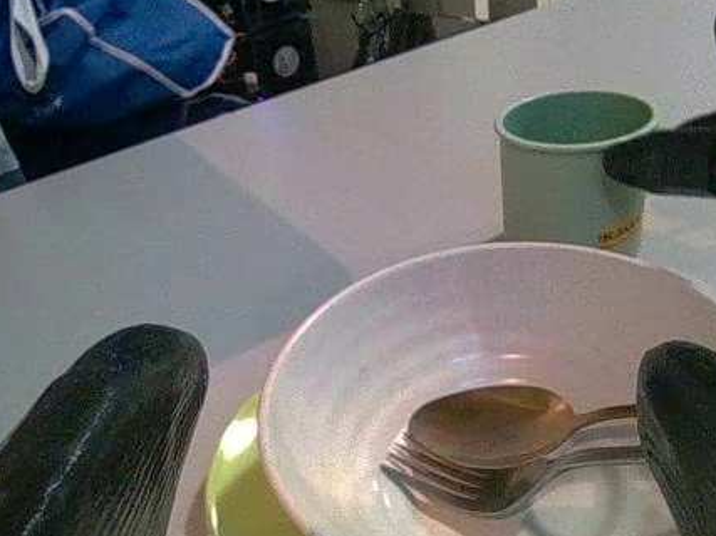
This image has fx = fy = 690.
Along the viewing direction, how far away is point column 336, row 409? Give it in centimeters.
23.8 centimeters
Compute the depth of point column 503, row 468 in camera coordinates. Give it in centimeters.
22.7 centimeters
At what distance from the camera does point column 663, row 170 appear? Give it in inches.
11.5 inches
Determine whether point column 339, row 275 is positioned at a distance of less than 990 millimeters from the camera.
Yes
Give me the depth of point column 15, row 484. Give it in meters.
0.061 meters
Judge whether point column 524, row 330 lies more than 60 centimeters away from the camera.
No
